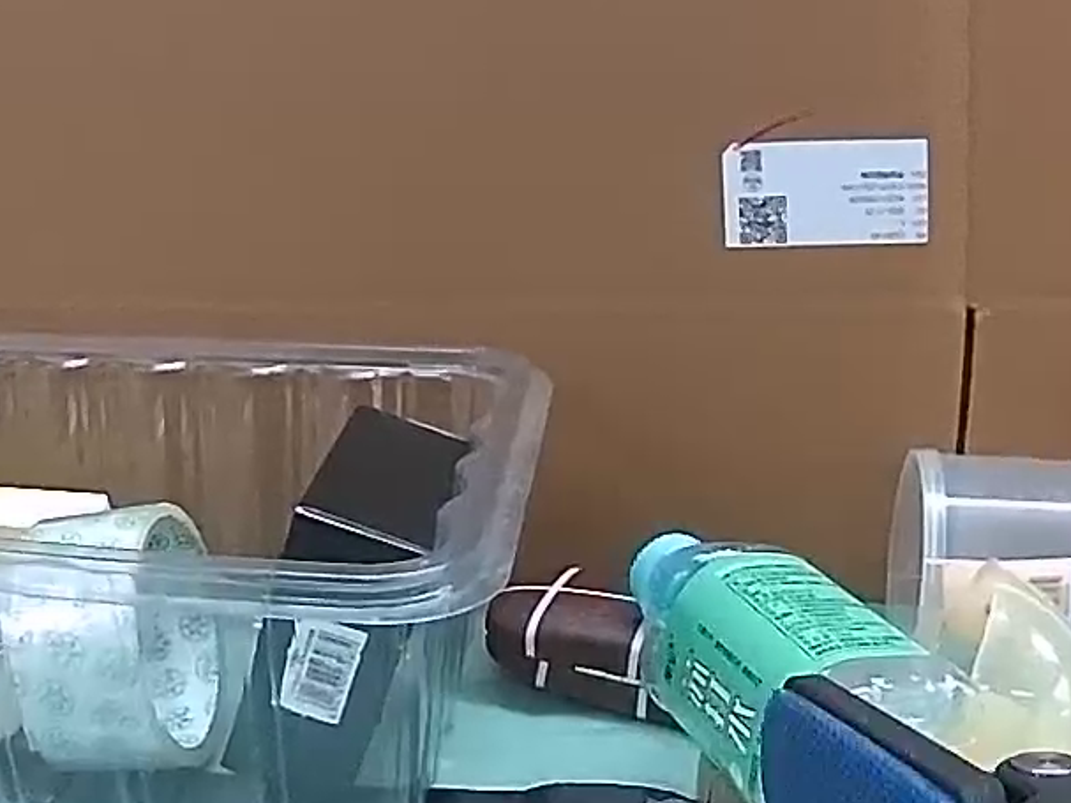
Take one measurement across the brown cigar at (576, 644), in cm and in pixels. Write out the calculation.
Real size ≈ 4.1 cm
Endpoints: (561, 699), (593, 590)
Apparent size = √((593 - 561)² + (699 - 590)²) = 114 px
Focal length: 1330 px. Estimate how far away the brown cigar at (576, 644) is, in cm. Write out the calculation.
Depth = focal length · real size / apparent size = 1330 · 4.1 / 114 = 47.8 cm
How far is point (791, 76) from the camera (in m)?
0.46
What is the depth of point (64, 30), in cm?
53.0
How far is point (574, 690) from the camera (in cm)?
46.3
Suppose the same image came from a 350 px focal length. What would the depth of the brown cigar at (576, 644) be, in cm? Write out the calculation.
Depth = focal length · real size / apparent size = 350 · 4.1 / 114 = 12.6 cm
